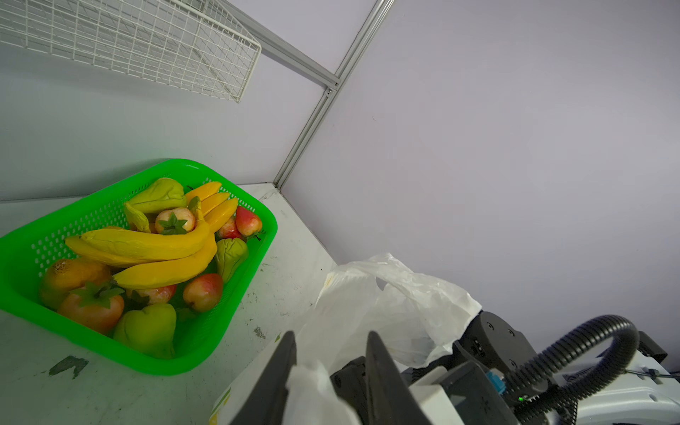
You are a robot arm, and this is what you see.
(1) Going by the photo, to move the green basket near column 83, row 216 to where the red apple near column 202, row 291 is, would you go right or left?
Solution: right
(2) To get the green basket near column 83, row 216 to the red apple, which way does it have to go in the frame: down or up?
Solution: down
